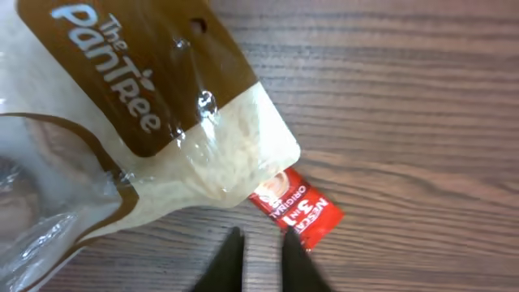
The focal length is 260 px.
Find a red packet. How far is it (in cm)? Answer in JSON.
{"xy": [289, 199], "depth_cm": 14.4}
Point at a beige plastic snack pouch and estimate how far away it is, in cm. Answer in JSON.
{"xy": [143, 124], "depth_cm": 11.5}
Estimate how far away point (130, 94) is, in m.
0.111
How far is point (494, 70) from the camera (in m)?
0.157
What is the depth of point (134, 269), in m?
0.149
